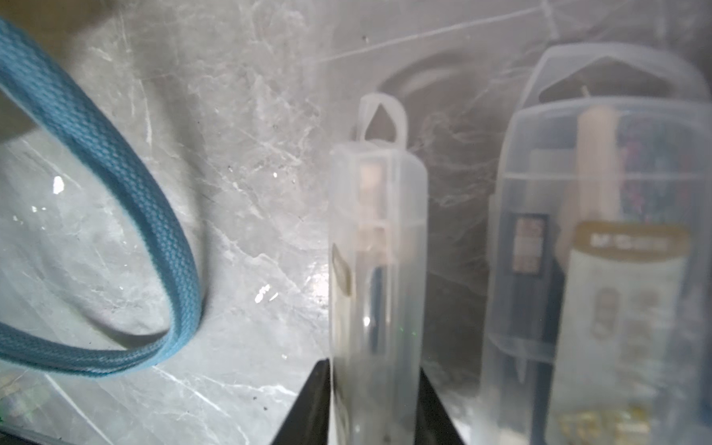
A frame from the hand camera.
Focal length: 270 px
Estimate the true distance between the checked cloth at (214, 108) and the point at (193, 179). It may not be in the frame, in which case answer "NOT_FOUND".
NOT_FOUND
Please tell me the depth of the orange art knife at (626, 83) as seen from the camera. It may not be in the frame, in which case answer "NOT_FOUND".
NOT_FOUND
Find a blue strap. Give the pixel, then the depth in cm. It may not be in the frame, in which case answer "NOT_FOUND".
(131, 205), 9.7 centimetres
